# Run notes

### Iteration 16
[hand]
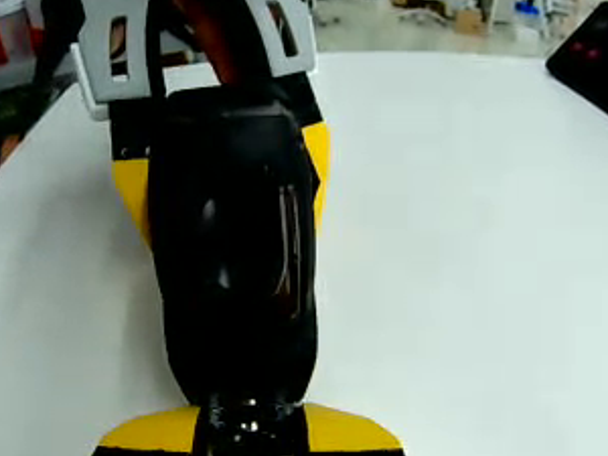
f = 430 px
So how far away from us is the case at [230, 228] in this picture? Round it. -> About 4 inches.
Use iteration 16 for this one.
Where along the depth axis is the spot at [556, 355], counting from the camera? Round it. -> About 6 inches.
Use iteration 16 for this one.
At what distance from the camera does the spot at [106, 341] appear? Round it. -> About 6 inches.

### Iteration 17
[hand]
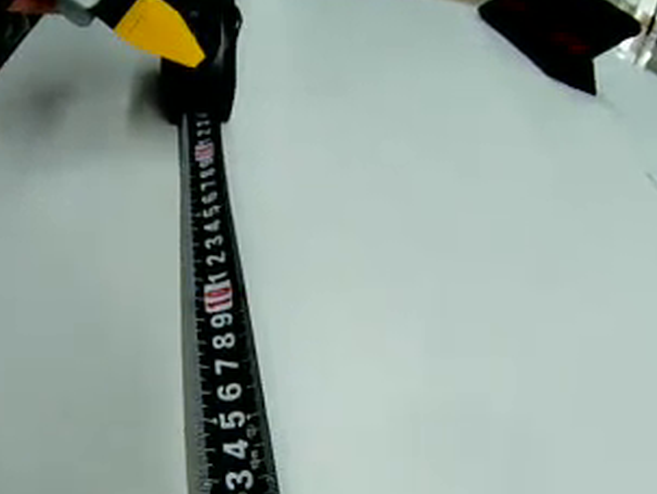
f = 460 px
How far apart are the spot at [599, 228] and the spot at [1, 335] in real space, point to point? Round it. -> About 13 inches.
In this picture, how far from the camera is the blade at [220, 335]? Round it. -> About 6 inches.
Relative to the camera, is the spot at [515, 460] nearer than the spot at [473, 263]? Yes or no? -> Yes.

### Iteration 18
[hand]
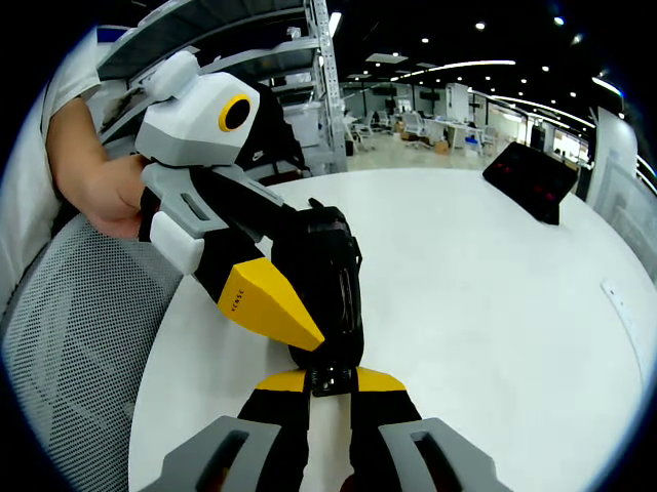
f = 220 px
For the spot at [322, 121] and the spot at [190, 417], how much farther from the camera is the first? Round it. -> About 34 inches.
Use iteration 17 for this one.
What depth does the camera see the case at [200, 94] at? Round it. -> About 10 inches.

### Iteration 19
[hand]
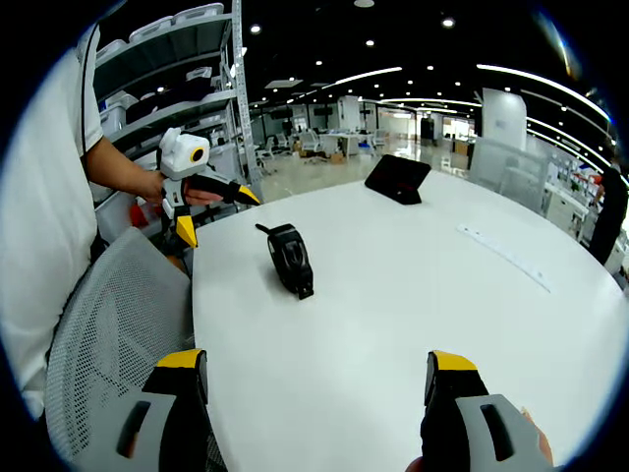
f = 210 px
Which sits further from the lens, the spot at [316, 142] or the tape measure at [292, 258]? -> The spot at [316, 142].
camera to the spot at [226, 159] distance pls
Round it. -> About 43 inches.
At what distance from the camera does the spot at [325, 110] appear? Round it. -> About 196 inches.
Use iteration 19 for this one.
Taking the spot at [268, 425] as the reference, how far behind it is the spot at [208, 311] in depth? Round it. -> About 5 inches.
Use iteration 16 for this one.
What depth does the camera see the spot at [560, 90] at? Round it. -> About 16 inches.
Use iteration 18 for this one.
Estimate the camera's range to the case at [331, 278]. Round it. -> About 4 inches.
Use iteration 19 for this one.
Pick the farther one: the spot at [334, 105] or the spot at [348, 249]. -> The spot at [334, 105].
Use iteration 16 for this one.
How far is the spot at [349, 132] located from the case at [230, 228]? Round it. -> About 8 inches.
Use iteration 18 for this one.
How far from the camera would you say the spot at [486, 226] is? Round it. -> About 10 inches.
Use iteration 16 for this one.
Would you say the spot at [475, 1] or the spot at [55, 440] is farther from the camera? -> The spot at [475, 1].
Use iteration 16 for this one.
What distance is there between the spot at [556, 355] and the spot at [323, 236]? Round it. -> About 5 inches.
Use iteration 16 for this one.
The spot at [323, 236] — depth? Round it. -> About 8 inches.
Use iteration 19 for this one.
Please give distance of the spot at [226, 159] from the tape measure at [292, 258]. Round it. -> About 43 inches.
